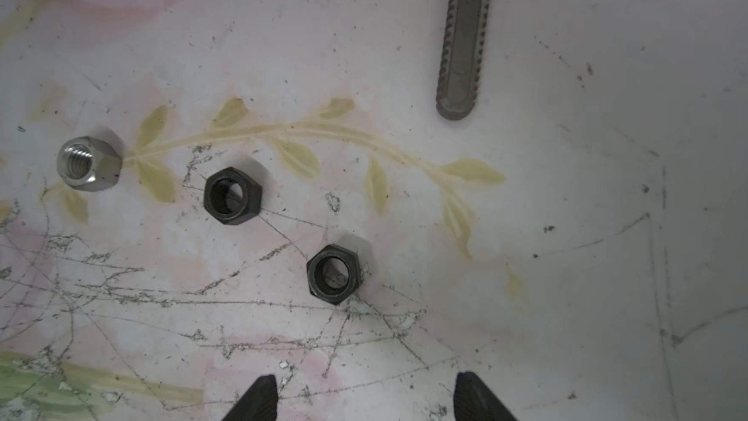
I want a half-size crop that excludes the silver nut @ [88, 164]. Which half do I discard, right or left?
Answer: left
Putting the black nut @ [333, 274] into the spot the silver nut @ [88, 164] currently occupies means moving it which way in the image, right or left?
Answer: left
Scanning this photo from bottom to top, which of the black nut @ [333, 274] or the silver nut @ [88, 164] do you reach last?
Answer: the silver nut
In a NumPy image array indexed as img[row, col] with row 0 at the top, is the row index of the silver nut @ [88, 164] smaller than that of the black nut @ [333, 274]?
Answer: yes
